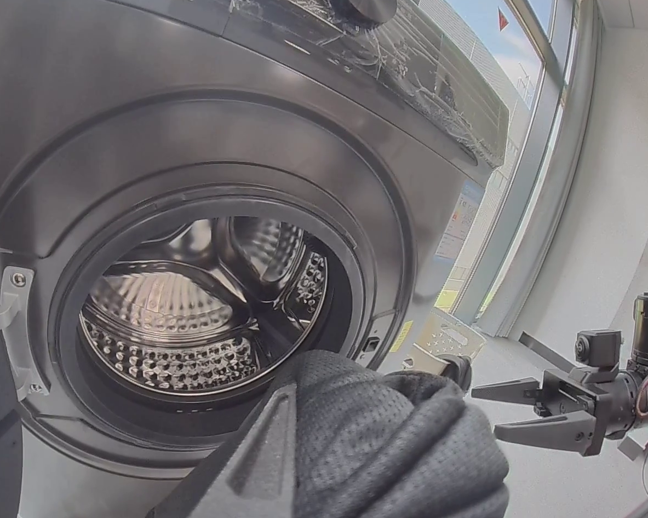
At what distance from the camera does the spot at (294,29) appear? Spell it out.
Sixteen centimetres.

At what distance from the camera does the spot at (218,186) appear? Spell it out.
Nineteen centimetres.

At what distance from the camera does the spot at (316,335) appear? Spell it out.
Forty centimetres.

At what distance from the camera does the spot at (548,331) appear? Spell it out.
One hundred eighty-seven centimetres.

At what distance from the camera does the spot at (303,96) appear? Spell it out.
Nineteen centimetres.

At what distance from the camera does the spot at (183,80) appear? Spell it out.
Fourteen centimetres.

How far would I have to move to get from the spot at (303,96) to the spot at (183,80) in a straight line? Spell it out.
Eight centimetres.

How far from the camera would you say the spot at (450,361) is? Spell it out.
Sixty-five centimetres.

